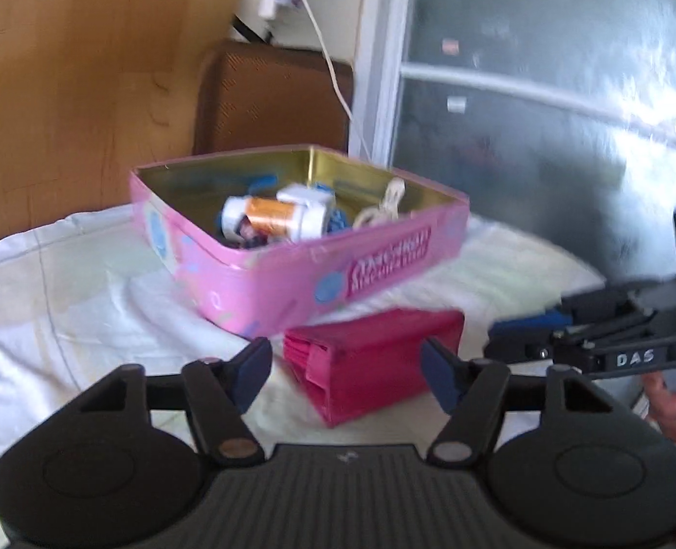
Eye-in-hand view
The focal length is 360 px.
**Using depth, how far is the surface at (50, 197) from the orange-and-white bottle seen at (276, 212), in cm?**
33.3cm.

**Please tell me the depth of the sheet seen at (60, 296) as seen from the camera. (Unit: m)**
0.250m.

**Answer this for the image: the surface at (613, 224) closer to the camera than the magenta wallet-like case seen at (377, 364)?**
No.

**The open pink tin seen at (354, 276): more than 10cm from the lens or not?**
Yes.

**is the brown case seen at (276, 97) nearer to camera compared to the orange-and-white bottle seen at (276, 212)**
No.

